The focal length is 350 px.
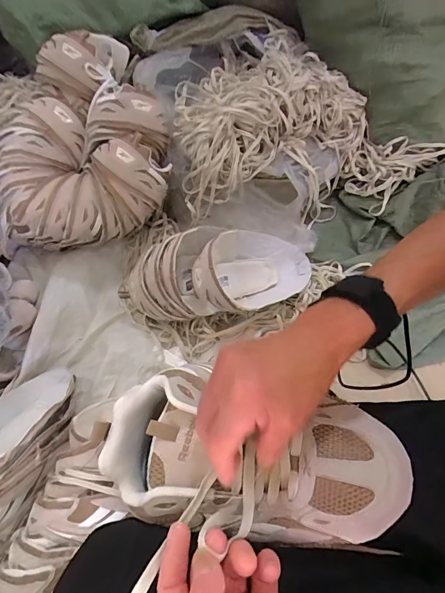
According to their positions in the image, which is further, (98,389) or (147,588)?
(98,389)

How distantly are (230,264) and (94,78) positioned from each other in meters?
0.454

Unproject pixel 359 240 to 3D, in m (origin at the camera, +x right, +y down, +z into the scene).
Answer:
(0.328, -0.133, 0.829)

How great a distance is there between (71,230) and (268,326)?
1.416ft

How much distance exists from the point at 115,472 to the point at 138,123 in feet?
2.052

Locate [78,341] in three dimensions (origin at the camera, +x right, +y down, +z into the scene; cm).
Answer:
(-30.2, 9.5, 75.6)

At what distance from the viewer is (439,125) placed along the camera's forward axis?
31.59 inches

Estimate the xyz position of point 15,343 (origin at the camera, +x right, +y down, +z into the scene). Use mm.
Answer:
(-432, 98, 754)

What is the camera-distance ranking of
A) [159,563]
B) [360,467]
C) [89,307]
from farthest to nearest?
[89,307] → [360,467] → [159,563]

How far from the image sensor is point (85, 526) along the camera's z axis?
48.5cm

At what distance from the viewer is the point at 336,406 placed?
0.305 metres

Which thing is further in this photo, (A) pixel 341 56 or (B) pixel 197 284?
(A) pixel 341 56

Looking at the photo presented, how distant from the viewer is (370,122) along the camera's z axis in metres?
0.832

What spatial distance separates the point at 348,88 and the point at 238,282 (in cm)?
53.2

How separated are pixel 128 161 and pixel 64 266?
30.5 centimetres

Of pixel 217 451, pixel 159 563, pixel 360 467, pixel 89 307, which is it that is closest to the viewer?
pixel 217 451

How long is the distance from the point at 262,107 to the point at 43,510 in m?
0.769

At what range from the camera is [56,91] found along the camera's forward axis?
72.7 centimetres

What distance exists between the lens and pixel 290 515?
0.266 m

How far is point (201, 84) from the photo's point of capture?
757 millimetres

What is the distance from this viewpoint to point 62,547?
18.47 inches

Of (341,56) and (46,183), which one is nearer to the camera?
(46,183)

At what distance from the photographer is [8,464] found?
537 millimetres
